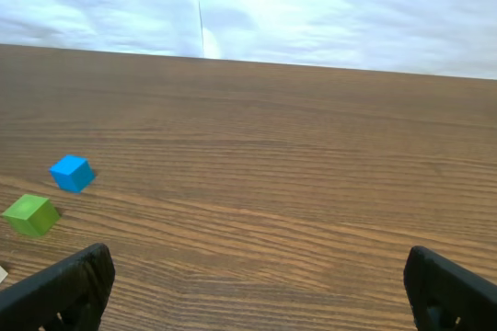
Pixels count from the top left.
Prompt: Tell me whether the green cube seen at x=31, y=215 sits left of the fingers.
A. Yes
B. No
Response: A.

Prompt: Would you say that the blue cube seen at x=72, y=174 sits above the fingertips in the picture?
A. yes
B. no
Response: A.

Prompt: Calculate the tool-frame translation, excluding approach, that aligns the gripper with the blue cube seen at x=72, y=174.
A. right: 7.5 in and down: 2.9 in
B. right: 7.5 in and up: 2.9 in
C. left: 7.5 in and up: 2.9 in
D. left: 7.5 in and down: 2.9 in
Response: D.

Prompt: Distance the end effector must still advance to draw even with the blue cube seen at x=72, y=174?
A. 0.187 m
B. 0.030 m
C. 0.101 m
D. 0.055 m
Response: A.

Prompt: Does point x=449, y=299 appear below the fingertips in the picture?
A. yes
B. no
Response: A.

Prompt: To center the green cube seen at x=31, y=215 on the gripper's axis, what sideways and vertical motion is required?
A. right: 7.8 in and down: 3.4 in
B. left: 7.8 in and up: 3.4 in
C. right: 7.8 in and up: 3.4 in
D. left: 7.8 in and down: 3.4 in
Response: D.

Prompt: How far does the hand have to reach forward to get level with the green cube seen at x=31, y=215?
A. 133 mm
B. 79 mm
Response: A.

